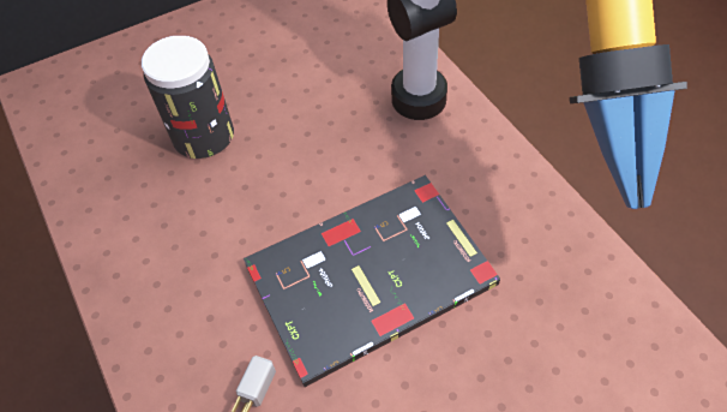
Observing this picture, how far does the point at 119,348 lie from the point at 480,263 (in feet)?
1.32

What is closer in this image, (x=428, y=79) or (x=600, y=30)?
(x=600, y=30)

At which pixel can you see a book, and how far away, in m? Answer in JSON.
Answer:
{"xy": [367, 278], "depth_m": 0.745}

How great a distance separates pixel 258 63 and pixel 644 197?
598 mm

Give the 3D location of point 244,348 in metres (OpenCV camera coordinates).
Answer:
(-0.127, 0.152, 0.722)

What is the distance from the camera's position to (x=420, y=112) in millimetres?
871

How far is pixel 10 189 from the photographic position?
1816 millimetres

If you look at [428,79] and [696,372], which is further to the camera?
[428,79]

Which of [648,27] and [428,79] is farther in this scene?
[428,79]

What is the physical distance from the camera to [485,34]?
6.796 ft

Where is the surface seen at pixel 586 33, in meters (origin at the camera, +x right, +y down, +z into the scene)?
(0.700, -0.543, 2.055)

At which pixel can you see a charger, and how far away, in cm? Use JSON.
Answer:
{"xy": [254, 384], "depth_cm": 67.1}

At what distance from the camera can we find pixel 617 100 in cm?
53.1

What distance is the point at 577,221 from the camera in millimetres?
789

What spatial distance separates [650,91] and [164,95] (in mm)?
517

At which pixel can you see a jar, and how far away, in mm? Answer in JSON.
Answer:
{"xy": [187, 96], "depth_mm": 771}

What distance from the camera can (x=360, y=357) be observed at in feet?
2.32

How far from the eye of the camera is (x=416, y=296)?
0.73 meters

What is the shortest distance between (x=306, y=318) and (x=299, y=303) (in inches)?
0.81

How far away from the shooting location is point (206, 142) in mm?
841
